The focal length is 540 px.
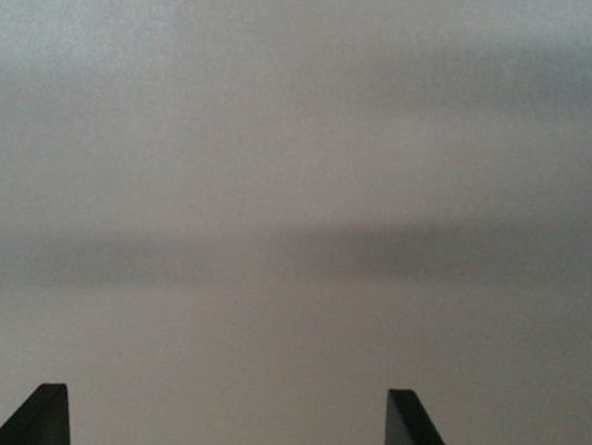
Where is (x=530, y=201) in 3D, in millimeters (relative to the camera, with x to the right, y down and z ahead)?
(123, -11, 291)

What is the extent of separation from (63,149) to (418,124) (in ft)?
0.62

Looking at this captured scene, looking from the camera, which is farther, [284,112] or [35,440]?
[284,112]

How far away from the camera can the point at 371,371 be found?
0.33 metres

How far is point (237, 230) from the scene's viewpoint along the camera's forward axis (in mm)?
298

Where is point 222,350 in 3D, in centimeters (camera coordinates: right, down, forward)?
(-4.5, 7.7, 32.3)

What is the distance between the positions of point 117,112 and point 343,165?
122 mm

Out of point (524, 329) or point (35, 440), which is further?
point (524, 329)

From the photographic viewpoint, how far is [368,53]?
0.27 metres

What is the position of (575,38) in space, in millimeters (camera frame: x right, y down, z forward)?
(134, -89, 265)

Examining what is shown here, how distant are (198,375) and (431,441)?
228mm

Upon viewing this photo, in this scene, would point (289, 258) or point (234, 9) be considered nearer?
point (234, 9)

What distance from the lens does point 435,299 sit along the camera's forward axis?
310 millimetres

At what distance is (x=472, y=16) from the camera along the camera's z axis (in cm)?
26.2

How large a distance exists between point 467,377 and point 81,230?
0.788 feet

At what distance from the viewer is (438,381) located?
0.33 meters

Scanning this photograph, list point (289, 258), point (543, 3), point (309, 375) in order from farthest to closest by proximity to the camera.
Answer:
1. point (309, 375)
2. point (289, 258)
3. point (543, 3)

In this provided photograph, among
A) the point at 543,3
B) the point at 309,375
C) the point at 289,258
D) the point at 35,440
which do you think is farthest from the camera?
the point at 309,375

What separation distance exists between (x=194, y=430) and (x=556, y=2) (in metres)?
0.31

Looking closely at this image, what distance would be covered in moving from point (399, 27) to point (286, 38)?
2.17 inches

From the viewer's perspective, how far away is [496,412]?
13.12 inches

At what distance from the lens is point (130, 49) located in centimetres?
26.8

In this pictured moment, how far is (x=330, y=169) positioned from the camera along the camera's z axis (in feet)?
0.94
